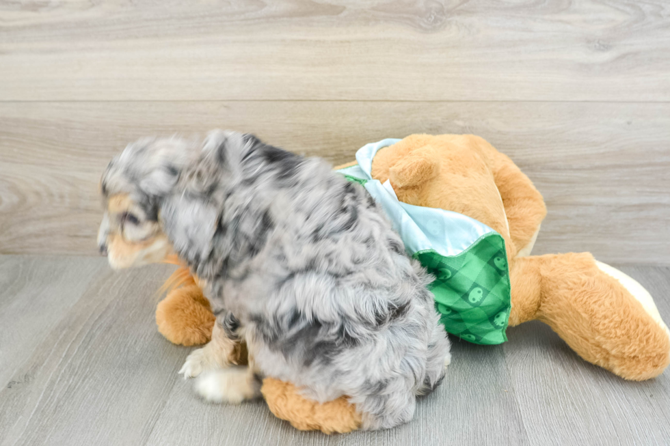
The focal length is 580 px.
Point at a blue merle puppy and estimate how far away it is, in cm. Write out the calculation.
Pixel: (282, 270)
Opposite edges: (123, 153), (435, 385)
Size in the image = √((435 − 123)² + (385 − 153)²) = 389 px
Physical size ≈ 26.0 cm
Depth = focal length × physical size ÷ size in the image = 580 × 26.0 ÷ 389 = 38.8 cm
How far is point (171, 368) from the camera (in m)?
0.489
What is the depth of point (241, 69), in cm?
54.4
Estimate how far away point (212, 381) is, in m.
0.452
